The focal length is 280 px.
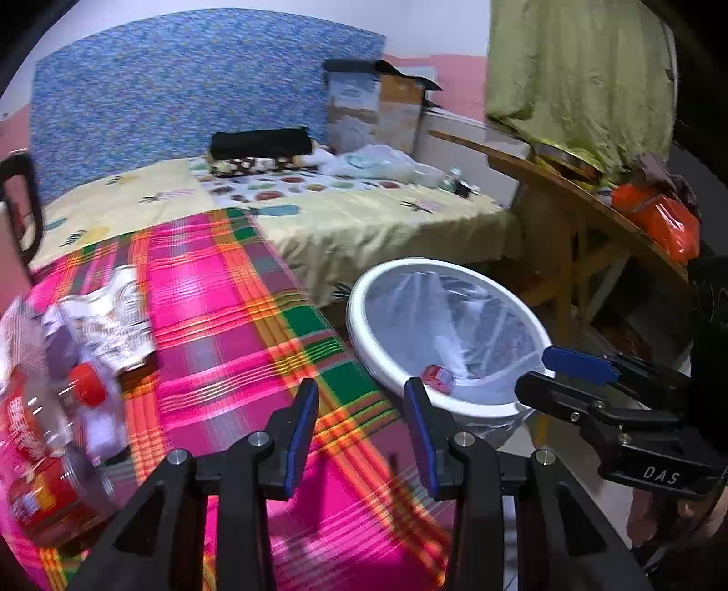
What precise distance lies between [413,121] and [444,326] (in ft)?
3.943

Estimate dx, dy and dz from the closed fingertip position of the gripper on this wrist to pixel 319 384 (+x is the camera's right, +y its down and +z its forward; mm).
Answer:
(-31, 19, 77)

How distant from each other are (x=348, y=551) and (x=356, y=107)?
4.699ft

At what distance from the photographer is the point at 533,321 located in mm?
308

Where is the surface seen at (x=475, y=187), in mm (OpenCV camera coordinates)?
(527, -576, 1113)

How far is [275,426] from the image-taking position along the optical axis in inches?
3.37

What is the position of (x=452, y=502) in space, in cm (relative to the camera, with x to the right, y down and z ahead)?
(6.0, 12.4, 14.6)

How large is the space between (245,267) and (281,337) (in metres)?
0.120

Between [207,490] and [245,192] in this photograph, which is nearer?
[207,490]

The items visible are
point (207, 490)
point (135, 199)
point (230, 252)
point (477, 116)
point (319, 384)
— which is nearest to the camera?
point (207, 490)

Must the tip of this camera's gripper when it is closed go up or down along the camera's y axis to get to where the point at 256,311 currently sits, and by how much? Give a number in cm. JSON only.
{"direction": "up", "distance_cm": 3.7}

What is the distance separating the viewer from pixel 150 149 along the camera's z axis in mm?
852

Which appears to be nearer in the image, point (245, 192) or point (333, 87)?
point (245, 192)

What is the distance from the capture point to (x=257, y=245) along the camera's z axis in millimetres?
348

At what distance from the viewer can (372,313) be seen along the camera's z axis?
33.4 centimetres

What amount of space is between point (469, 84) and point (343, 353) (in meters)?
1.428

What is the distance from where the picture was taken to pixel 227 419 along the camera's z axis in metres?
0.169

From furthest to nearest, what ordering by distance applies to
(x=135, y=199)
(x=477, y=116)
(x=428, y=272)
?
(x=477, y=116) > (x=135, y=199) > (x=428, y=272)

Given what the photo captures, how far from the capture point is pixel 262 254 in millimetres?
333

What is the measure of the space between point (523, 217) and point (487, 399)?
0.993m

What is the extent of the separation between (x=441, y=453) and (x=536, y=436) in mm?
900

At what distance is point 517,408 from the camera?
7.97 inches

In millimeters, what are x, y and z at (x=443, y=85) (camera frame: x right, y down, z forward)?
(433, -1183, 1046)

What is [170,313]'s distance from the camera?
9.04 inches

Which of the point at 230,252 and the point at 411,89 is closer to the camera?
the point at 230,252

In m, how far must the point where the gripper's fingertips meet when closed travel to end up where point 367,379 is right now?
0.090

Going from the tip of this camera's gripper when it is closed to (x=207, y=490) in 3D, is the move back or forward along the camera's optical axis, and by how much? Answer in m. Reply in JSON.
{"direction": "back", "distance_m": 0.069}
